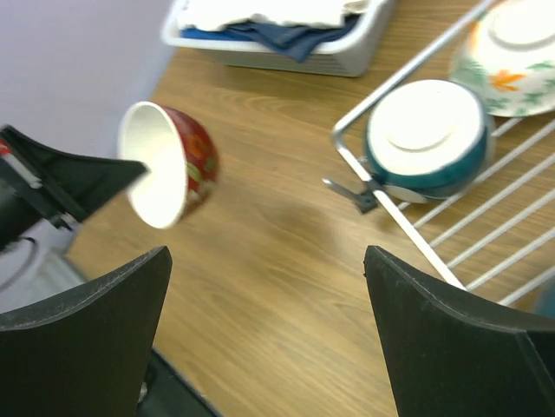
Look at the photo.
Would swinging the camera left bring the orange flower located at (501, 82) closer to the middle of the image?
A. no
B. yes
A. no

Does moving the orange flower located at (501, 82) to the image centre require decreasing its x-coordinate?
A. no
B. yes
B. yes

